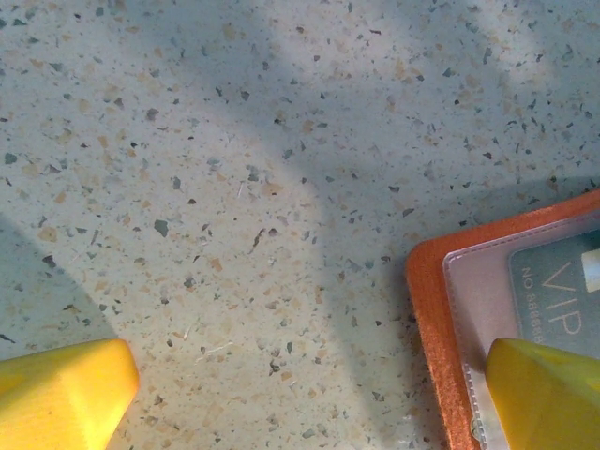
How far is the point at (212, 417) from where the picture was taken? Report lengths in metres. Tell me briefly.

The depth is 0.10 m.

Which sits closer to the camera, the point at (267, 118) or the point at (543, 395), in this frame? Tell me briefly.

The point at (543, 395) sits closer.

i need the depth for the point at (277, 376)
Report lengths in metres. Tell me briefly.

It's roughly 0.10 m from the lens.

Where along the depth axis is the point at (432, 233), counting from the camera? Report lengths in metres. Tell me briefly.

Around 0.10 m.

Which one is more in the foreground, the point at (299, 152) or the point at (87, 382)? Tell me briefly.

It looks like the point at (87, 382) is nearer.

